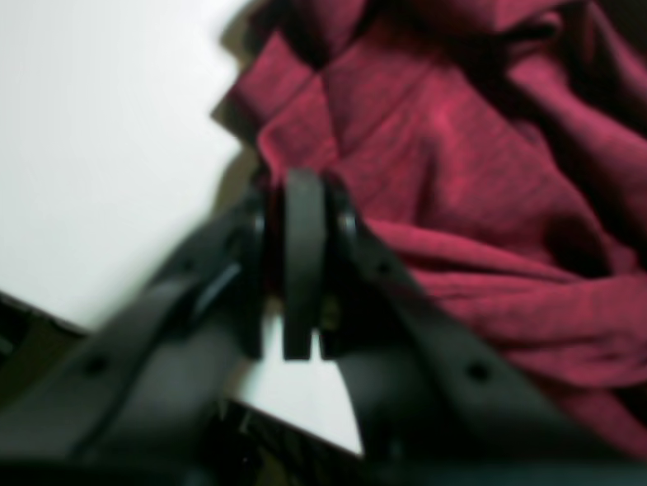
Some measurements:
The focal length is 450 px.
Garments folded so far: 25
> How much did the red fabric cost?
I can't tell the fabric's price from a photo.
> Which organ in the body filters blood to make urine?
The kidneys
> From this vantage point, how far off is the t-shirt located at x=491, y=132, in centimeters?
Maybe 13.1 cm.
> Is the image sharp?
No, it looks soft and blurry, especially around the gripper.
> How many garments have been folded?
25 garments
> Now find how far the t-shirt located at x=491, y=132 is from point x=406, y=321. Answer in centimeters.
Close to 8.1 cm.
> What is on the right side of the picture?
It's a crumpled piece of dark red fabric.
